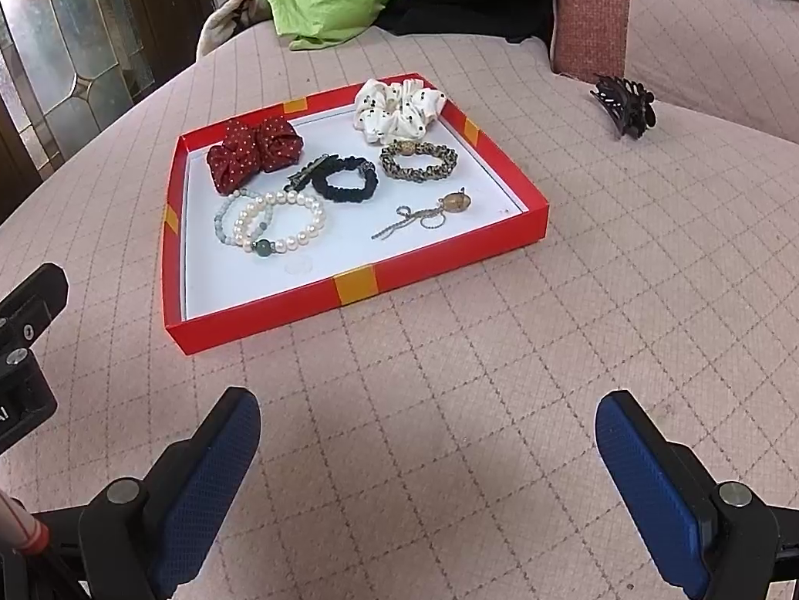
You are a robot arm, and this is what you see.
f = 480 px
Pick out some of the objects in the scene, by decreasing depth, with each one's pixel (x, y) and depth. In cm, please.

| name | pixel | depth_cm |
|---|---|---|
| black hair claw clip | [629, 104] | 42.9 |
| white scrunchie | [385, 113] | 42.3 |
| dark red scrunchie | [244, 150] | 37.7 |
| black hair tie | [319, 183] | 37.7 |
| metal hairpin | [459, 201] | 35.4 |
| pearl bracelet | [239, 236] | 33.8 |
| red shallow box | [214, 294] | 31.0 |

